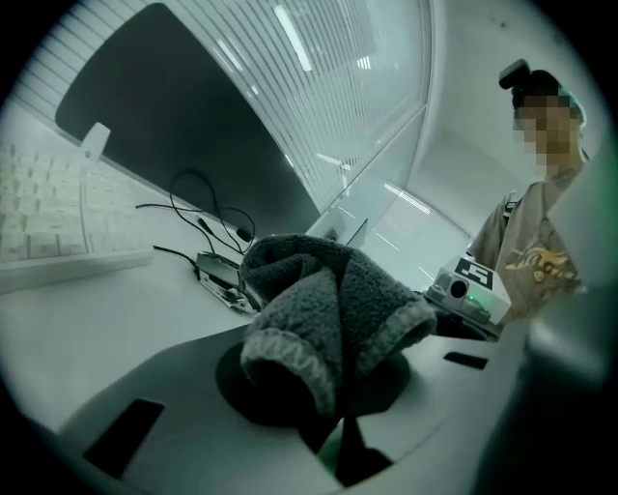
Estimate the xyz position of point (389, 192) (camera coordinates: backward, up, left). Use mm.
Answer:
(-1414, 570, -883)

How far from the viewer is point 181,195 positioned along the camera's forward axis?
0.239 meters

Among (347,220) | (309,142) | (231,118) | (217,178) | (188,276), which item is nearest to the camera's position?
(188,276)

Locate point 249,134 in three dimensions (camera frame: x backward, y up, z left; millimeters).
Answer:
(-254, 235, 125)

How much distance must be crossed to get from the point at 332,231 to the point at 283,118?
0.762 meters

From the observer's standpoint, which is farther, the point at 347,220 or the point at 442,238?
the point at 442,238

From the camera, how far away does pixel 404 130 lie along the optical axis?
0.749 metres

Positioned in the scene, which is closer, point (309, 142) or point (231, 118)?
point (231, 118)

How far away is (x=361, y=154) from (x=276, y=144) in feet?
1.789

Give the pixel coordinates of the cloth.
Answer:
(323, 305)

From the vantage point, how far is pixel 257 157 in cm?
30.3

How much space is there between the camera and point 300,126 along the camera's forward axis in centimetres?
36.8

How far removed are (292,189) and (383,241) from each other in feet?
5.670

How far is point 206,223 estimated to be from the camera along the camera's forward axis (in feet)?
0.939

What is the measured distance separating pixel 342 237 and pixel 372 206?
16.85 inches

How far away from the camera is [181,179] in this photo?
0.723 ft

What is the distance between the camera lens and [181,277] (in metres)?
0.139

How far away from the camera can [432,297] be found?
0.122m
